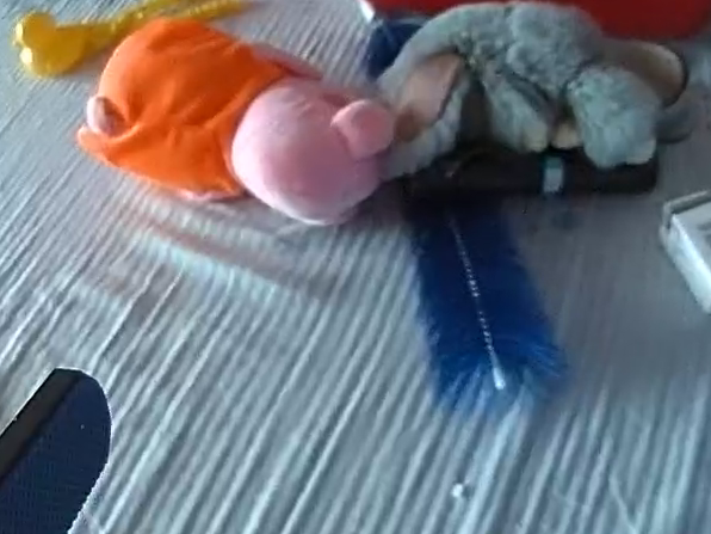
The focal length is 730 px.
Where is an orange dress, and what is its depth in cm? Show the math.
Location: (178, 86)
Edges: (153, 180), (222, 31)
Size in the image = √((222 − 153)² + (180 − 31)²) = 164 px
Physical size ≈ 9.7 cm
Distance from the camera = focal length × physical size ÷ size in the image = 730 × 9.7 ÷ 164 = 43.2 cm
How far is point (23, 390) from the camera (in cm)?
35.4
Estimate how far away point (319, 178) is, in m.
0.375
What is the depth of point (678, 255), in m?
0.384
